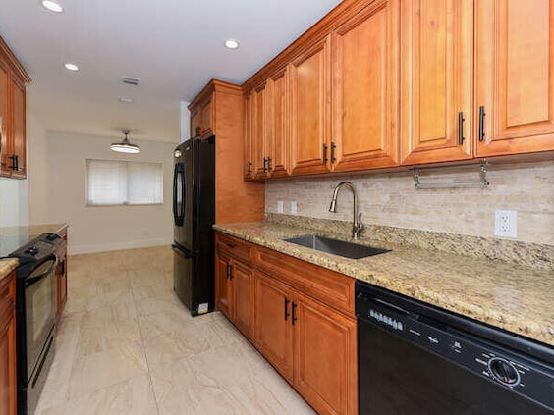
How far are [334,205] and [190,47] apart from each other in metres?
1.74

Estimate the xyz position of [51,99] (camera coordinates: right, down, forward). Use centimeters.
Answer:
(-287, -138, 351)

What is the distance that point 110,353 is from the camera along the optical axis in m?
2.11

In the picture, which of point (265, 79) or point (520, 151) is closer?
point (520, 151)

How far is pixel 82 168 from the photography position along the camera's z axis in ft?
17.9

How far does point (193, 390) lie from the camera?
1720 millimetres

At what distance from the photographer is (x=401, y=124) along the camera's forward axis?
1.42 meters

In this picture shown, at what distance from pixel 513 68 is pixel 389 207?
0.95m

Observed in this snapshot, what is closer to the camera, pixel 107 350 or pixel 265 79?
pixel 107 350

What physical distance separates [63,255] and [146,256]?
9.05ft

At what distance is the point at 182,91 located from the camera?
3.20 metres

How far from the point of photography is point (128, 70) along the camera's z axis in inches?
104

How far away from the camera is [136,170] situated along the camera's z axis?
6033mm

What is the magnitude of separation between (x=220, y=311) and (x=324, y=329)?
1.66 metres

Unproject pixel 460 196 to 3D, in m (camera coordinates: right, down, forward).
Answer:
(0.95, -0.06, 1.45)

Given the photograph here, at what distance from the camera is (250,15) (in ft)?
6.10

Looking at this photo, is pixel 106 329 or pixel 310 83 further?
pixel 106 329

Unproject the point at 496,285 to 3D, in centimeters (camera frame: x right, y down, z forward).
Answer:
(77, 27, 98)

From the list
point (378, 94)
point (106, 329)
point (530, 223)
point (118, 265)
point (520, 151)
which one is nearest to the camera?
point (520, 151)

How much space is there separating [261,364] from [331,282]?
1.05m

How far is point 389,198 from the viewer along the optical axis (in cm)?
182

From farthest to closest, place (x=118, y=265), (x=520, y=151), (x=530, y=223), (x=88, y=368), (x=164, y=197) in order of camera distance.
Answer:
(x=164, y=197), (x=118, y=265), (x=88, y=368), (x=530, y=223), (x=520, y=151)

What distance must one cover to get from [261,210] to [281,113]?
3.93ft
